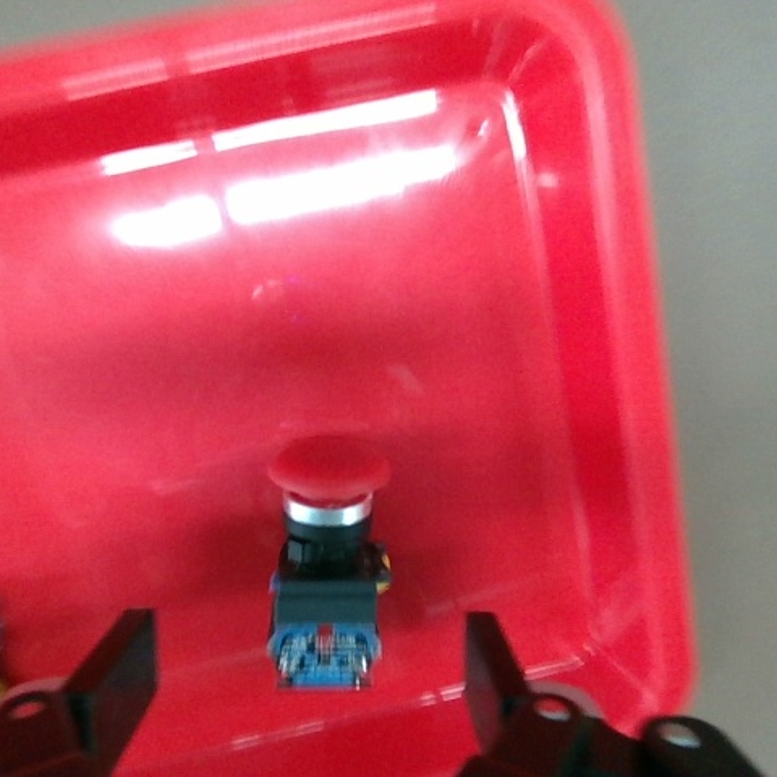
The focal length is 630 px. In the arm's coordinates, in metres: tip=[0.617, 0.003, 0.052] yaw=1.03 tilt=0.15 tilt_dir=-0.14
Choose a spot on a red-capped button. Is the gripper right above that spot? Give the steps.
Red-capped button: pixel (332, 470)
Spot straight below the gripper: (310, 574)
Offset right in the image ~ 0.008 m
Offset up in the image ~ 0.027 m
Image right, in the arm's axes = (cos(yaw), sin(yaw)) = (cos(1.03), sin(1.03)) = (0.515, 0.857)
Image up, in the arm's axes = (-sin(yaw), cos(yaw)) = (-0.857, 0.515)
Move = offset right * image right + offset up * image up = 0.008 * (0.515, 0.857) + 0.027 * (-0.857, 0.515) = (-0.019, 0.021) m
New position = tip + move = (0.617, 0.003) + (-0.019, 0.021) = (0.598, 0.024) m
Distance to move = sqrt((-0.019)**2 + 0.021**2) = 0.028 m
Lined up (within 0.02 m)? 0.028 >= 0.02, so no
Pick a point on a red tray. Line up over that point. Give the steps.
Red tray: pixel (138, 258)
Spot straight below the gripper: (310, 574)
Offset right in the image ~ -0.053 m
Offset up in the image ~ 0.096 m
Image right, in the arm's axes = (cos(yaw), sin(yaw)) = (cos(1.03), sin(1.03)) = (0.515, 0.857)
Image up, in the arm's axes = (-sin(yaw), cos(yaw)) = (-0.857, 0.515)
Move = offset right * image right + offset up * image up = -0.053 * (0.515, 0.857) + 0.096 * (-0.857, 0.515) = (-0.110, 0.004) m
New position = tip + move = (0.617, 0.003) + (-0.110, 0.004) = (0.507, 0.007) m
Distance to move = sqrt((-0.110)**2 + 0.004**2) = 0.110 m
Lined up already (within 0.02 m)? 0.110 >= 0.02, so no
